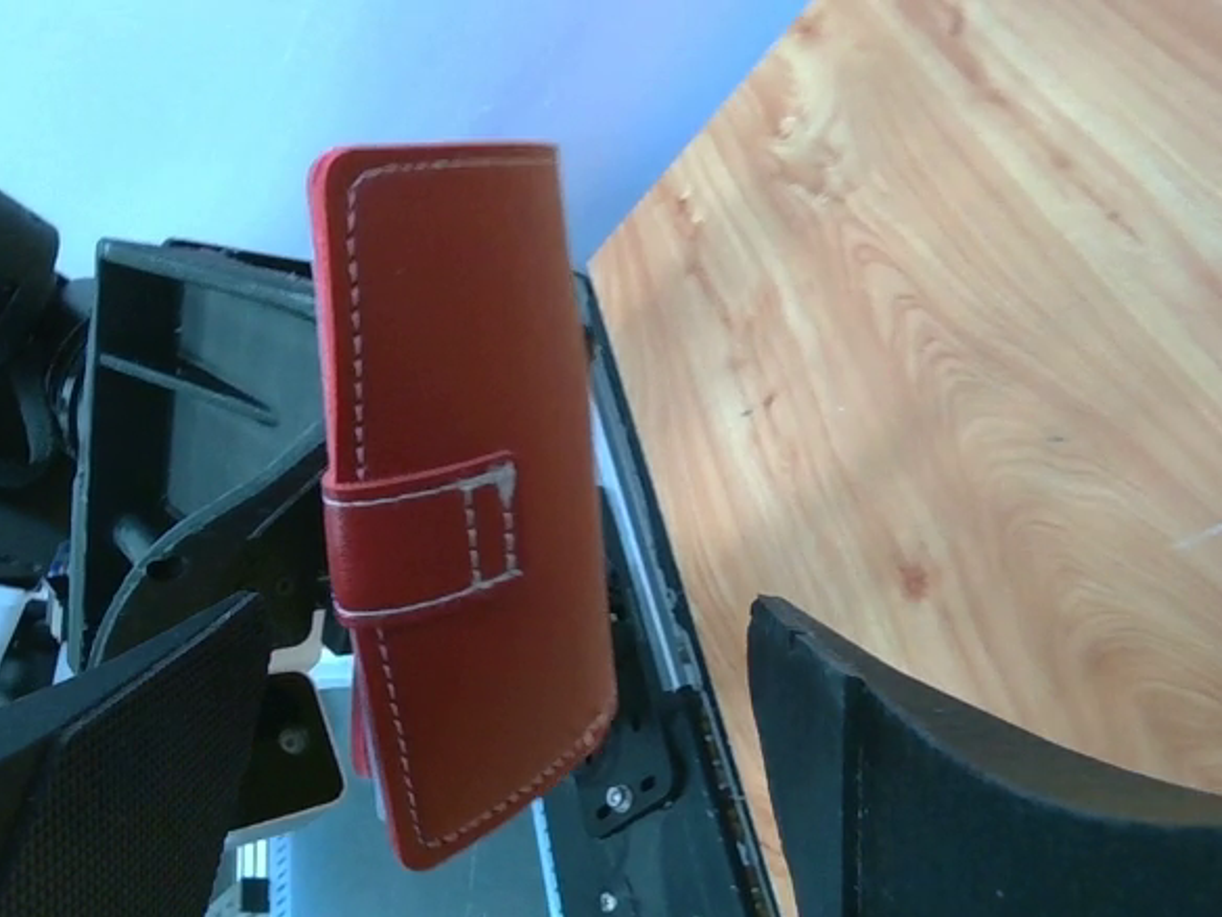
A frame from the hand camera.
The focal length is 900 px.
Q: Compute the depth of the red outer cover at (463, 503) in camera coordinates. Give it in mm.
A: 129 mm.
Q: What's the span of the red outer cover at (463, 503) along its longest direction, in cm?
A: 10.1 cm.
